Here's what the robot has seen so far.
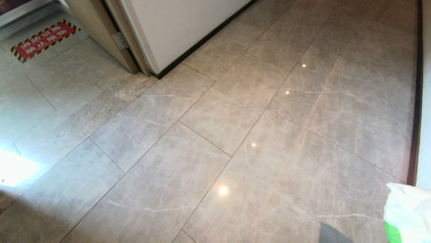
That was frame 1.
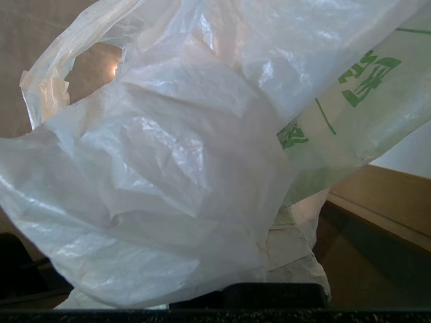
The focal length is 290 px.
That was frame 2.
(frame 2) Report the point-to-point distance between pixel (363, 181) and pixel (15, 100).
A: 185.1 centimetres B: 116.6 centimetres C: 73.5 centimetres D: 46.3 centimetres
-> C
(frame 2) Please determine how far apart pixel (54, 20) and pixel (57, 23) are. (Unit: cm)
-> 0.7 centimetres
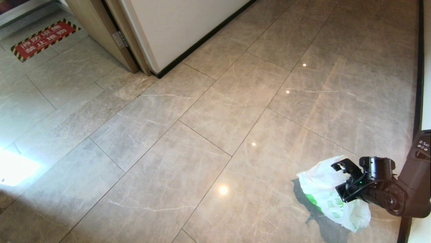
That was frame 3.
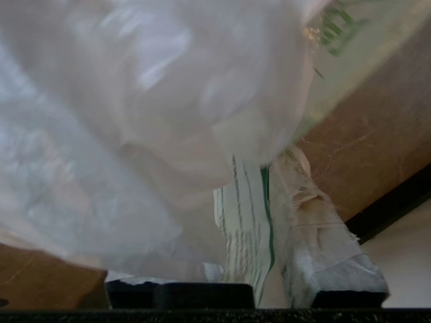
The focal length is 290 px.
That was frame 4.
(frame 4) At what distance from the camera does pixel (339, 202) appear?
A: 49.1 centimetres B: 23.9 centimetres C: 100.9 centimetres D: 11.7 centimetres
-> A
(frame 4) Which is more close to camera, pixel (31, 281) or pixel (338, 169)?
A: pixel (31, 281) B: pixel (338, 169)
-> A
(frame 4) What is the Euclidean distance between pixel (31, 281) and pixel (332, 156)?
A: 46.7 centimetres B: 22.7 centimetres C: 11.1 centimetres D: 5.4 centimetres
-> A
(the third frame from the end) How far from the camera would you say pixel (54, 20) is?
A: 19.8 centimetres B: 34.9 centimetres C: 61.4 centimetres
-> C
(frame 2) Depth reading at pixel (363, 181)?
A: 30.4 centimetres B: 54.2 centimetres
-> B
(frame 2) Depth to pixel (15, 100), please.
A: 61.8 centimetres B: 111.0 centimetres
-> A
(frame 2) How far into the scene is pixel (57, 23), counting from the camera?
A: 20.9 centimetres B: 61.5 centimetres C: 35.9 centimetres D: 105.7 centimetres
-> B
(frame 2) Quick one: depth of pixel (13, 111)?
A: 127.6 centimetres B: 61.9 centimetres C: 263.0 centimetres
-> B
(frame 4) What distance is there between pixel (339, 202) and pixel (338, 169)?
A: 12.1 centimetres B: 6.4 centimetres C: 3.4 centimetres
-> B
